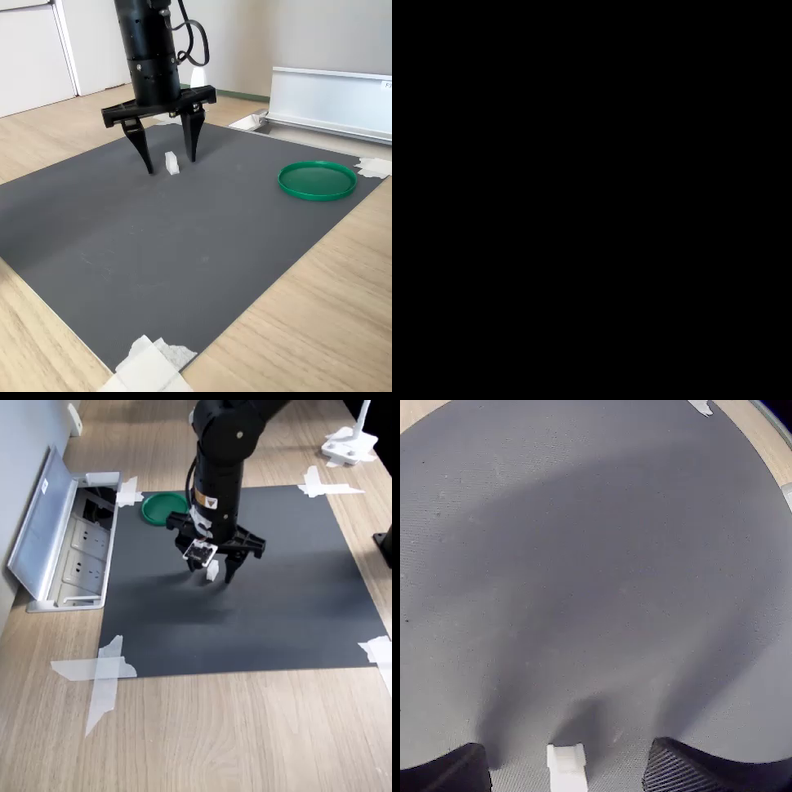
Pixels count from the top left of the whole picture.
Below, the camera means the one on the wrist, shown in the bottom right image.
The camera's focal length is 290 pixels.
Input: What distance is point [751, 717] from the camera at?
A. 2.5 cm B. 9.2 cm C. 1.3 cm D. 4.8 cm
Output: B
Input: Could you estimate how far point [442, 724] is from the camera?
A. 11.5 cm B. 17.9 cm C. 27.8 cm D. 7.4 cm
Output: D
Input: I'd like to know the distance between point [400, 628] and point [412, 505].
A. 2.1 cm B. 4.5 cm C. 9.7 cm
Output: B
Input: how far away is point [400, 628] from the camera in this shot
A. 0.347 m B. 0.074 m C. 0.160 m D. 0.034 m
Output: B
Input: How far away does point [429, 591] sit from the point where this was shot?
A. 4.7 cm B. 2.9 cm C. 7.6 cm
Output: C
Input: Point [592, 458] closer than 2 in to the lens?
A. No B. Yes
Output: A
